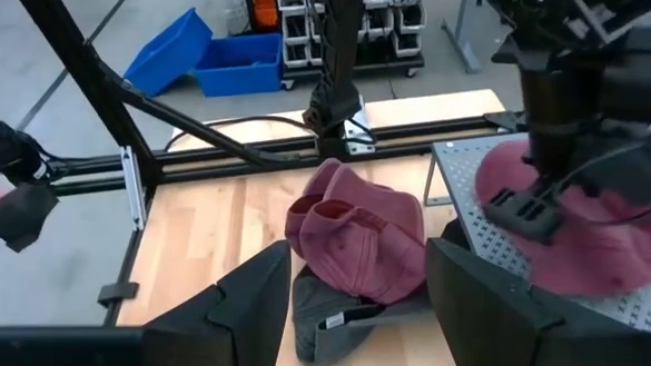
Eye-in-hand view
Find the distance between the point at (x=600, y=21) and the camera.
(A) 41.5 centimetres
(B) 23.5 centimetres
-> B
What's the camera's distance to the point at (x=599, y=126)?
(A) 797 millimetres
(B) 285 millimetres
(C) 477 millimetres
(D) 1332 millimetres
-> B
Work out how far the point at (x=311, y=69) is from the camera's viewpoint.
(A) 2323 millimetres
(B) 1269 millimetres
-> A
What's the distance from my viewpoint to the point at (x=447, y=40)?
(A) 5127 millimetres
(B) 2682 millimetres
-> B
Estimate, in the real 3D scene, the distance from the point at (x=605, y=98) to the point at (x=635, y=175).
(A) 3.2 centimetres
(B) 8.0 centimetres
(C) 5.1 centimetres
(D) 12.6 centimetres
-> B
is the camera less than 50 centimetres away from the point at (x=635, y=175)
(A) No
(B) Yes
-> B
